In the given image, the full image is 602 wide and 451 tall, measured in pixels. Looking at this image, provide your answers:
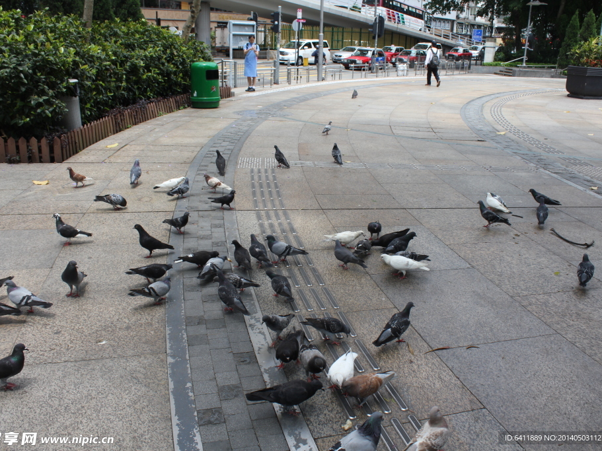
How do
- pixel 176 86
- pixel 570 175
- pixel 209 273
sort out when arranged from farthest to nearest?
1. pixel 176 86
2. pixel 570 175
3. pixel 209 273

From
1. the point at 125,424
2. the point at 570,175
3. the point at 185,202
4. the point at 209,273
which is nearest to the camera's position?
the point at 125,424

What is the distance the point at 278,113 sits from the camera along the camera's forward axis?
16146 mm

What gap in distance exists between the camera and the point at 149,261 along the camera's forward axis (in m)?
6.03

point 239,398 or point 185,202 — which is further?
point 185,202

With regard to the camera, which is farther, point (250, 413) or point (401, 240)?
point (401, 240)

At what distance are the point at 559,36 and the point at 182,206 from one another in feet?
144

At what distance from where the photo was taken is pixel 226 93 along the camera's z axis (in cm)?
1932

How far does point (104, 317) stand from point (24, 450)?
1.65 m

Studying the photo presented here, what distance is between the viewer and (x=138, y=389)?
392 centimetres

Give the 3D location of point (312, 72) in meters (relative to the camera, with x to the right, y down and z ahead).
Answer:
(0.78, -10.56, 34.43)

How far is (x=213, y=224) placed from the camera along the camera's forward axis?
7266mm

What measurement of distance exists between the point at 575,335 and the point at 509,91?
22.5 metres

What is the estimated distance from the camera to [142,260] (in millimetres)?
6054

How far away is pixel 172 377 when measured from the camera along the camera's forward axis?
4.06 metres

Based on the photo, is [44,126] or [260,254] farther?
[44,126]

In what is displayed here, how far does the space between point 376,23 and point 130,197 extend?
2713 centimetres

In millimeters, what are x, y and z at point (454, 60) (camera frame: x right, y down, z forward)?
(13225, -14186, 42641)

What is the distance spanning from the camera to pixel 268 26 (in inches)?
2025

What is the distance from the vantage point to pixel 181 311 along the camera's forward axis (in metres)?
5.06

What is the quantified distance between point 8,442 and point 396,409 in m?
2.72

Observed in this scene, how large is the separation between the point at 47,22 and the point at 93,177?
20.0ft

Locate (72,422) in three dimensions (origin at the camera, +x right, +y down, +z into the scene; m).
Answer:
(-1.61, 1.39, 3.57)
